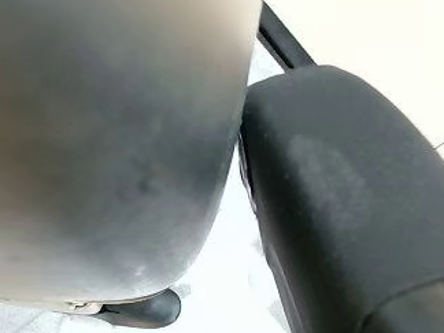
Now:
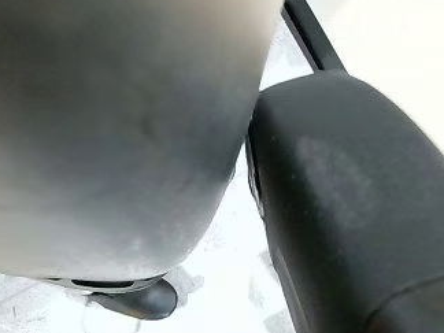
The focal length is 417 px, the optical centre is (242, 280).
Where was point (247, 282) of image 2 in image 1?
[245, 274]
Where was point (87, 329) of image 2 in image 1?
out of view
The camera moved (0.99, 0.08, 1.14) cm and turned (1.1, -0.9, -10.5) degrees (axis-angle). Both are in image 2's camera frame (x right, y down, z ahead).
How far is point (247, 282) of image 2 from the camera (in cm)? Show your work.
Same point in image 1: (245, 274)
Lens distortion: small
Corrected for the turn = (245, 274) rotated by (-1.1, 0.9, 10.5) degrees = (252, 283)
Shift in x = 252 - 247 = 5 px, too small to triangulate
Depth by eye ~ 73.7 cm
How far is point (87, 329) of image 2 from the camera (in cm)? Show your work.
Same point in image 1: out of view, so can't triangulate
Depth by eye ~ 68.9 cm
